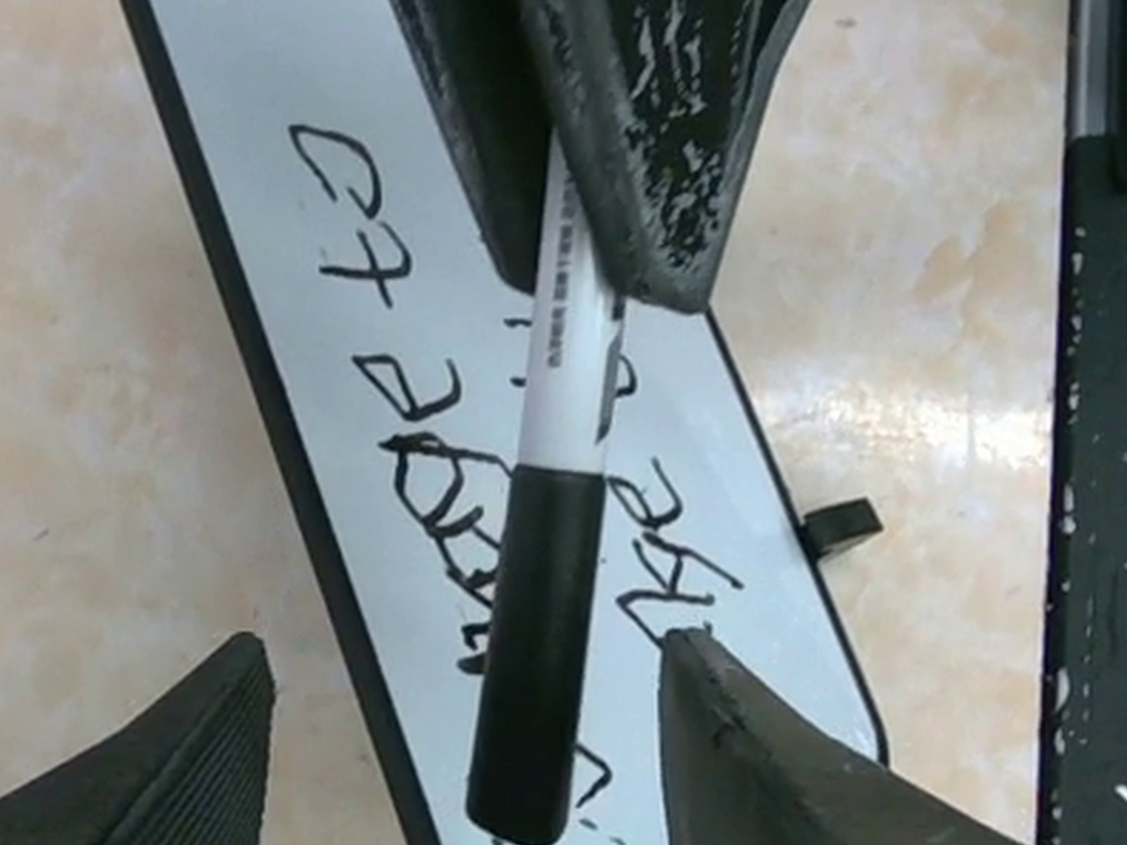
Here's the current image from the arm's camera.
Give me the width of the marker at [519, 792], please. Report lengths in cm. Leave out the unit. 1.0
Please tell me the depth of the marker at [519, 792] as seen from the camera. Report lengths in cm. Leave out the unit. 13.9
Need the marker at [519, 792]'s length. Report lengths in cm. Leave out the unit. 6.8
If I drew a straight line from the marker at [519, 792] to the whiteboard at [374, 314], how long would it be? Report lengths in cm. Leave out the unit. 18.3
